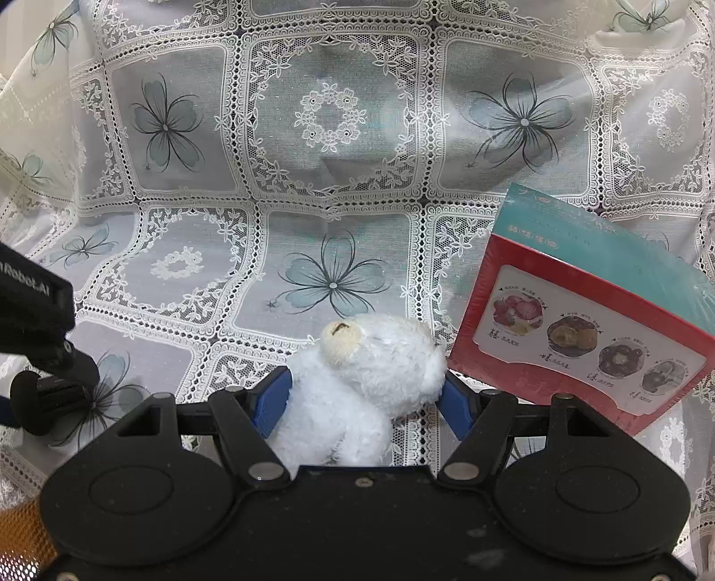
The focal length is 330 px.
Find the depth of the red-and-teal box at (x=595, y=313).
0.107 metres
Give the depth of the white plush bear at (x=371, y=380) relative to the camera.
0.111 metres
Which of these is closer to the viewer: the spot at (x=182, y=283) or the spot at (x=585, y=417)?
the spot at (x=585, y=417)
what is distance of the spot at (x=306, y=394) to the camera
0.114 metres
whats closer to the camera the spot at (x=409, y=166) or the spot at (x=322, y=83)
the spot at (x=322, y=83)
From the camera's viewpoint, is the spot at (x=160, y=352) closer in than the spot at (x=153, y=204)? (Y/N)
Y
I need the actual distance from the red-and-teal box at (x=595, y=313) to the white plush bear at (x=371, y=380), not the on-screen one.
0.090 metres
